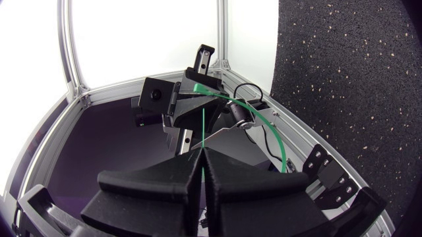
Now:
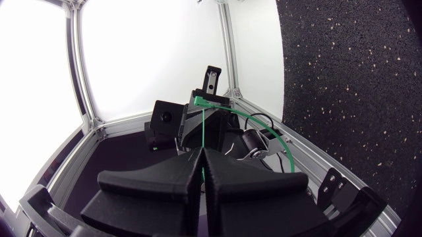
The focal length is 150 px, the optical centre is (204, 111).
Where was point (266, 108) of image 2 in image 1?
[254, 81]
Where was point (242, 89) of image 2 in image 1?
[231, 61]
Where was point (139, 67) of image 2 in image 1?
[128, 32]
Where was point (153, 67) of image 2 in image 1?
[143, 33]
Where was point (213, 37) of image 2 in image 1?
[207, 8]
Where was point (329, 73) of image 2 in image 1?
[322, 53]
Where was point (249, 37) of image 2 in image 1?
[244, 11]
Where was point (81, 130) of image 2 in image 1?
[65, 98]
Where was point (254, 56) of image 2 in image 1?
[248, 29]
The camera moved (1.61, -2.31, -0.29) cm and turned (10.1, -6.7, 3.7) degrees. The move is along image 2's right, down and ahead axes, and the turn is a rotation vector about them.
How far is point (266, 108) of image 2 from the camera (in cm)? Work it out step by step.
Same point in image 1: (254, 81)
Lens distortion: small
Corrected for the turn = (254, 81) rotated by (-10.1, 6.7, -3.7) degrees = (272, 103)
Disparity in x = 272 - 266 = 6 px, too small to triangulate
Depth: about 53.1 cm
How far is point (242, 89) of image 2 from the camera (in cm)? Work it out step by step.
Same point in image 1: (231, 61)
Lens distortion: small
Corrected for the turn = (231, 61) rotated by (-10.1, 6.7, -3.7) degrees = (246, 86)
Disparity in x = 246 - 242 = 4 px, too small to triangulate
Depth: about 70.0 cm
